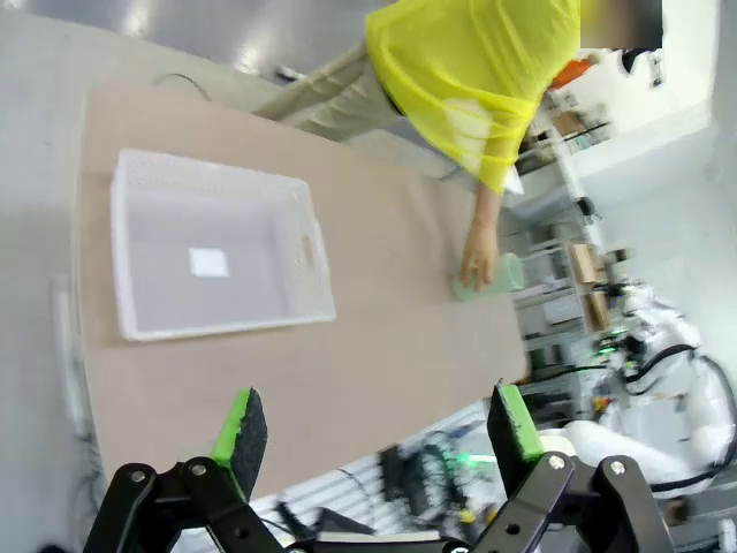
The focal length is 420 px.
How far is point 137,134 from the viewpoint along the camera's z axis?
491mm

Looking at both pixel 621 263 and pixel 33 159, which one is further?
pixel 621 263

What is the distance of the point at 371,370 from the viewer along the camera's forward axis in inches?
28.13

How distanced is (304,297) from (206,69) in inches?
65.18

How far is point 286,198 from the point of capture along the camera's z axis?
632mm

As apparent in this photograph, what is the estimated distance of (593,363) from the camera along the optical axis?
2.38 meters

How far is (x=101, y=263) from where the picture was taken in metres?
0.42

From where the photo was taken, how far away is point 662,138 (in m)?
3.40

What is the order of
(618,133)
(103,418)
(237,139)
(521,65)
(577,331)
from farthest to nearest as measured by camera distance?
(618,133)
(577,331)
(521,65)
(237,139)
(103,418)

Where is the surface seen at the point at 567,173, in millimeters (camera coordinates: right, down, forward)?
(2049, -1123, 3874)

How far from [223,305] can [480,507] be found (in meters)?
0.99

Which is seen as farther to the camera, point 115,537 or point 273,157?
point 273,157

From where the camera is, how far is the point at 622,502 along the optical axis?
0.299 ft

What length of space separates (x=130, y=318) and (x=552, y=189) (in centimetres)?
462.4

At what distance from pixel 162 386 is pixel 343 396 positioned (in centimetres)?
29.6

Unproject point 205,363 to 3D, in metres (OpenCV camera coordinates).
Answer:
(-0.207, 0.103, 0.497)

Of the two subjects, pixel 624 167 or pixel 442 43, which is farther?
pixel 624 167

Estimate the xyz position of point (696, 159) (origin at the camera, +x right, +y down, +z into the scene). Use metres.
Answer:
(3.673, -1.376, 3.494)

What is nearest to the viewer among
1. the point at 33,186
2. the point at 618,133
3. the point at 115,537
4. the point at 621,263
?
the point at 115,537

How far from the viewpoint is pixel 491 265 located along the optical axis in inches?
36.99

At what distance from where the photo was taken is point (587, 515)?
0.348 feet

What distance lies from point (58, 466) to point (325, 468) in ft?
3.16

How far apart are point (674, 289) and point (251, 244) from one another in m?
5.17
